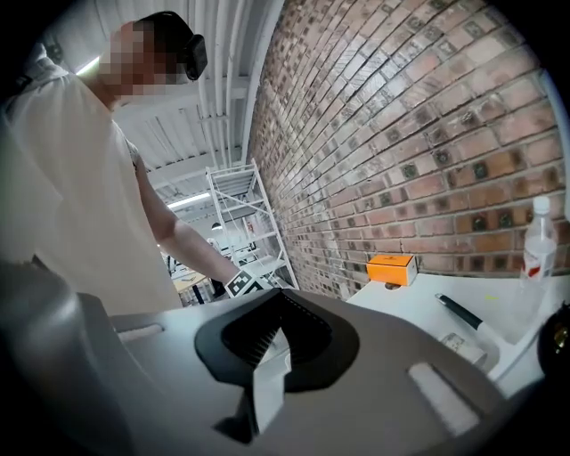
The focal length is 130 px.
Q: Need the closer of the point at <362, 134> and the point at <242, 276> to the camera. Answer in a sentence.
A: It looks like the point at <242, 276> is nearer.
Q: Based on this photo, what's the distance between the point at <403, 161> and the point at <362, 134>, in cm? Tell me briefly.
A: Somewhere around 18.0 cm.
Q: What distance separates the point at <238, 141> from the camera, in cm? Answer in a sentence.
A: The point at <238, 141> sits about 202.8 cm away.
